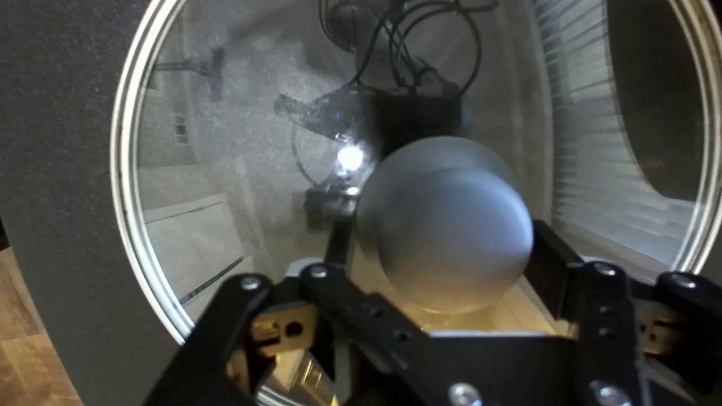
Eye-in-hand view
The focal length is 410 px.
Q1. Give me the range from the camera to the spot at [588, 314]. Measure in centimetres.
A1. 9.4 centimetres.

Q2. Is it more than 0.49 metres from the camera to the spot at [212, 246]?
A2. Nope.

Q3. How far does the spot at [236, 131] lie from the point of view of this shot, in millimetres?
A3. 192 millimetres.

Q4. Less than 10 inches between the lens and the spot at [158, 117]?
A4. Yep.

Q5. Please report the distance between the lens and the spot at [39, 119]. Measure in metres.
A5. 0.181 metres.

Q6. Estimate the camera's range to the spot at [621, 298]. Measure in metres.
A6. 0.101 metres.

